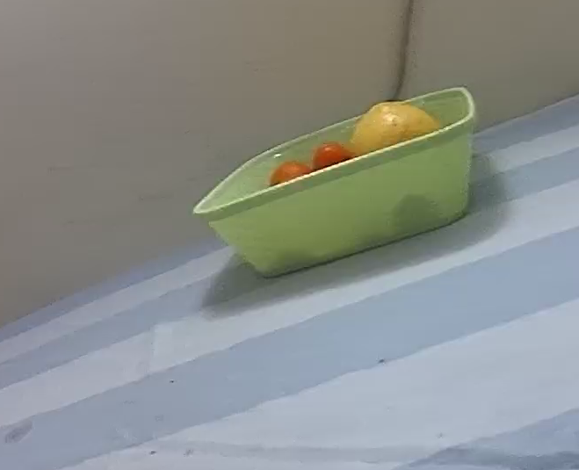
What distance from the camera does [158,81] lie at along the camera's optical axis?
0.554 meters

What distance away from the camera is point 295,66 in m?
0.552

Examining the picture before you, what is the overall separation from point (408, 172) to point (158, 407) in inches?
7.07

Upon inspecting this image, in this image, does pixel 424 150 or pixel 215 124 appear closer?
pixel 424 150

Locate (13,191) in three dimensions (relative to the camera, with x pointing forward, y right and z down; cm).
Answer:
(58.3, -26.0, -4.9)

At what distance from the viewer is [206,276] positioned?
472 mm

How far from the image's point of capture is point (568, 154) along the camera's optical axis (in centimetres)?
40.9

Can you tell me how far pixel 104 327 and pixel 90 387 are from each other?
0.096 m

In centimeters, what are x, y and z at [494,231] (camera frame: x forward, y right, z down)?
(33.9, 10.9, -0.4)

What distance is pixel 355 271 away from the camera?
36.2 cm

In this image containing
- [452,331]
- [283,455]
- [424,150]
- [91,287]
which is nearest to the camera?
[283,455]

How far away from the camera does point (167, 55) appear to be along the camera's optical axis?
0.546 meters

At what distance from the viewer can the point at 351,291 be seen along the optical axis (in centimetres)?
34.2

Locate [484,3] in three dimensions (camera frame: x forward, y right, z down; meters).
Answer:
(0.530, 0.164, -0.208)

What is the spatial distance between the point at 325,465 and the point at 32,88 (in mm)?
465

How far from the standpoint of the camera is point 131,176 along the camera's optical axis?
581 mm

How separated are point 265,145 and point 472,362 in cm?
36.9

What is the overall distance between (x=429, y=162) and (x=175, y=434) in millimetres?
193

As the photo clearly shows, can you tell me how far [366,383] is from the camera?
257 millimetres

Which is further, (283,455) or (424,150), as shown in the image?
(424,150)

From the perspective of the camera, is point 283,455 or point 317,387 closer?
point 283,455

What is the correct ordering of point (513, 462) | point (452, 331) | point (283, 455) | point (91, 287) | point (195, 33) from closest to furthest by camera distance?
point (513, 462) → point (283, 455) → point (452, 331) → point (195, 33) → point (91, 287)
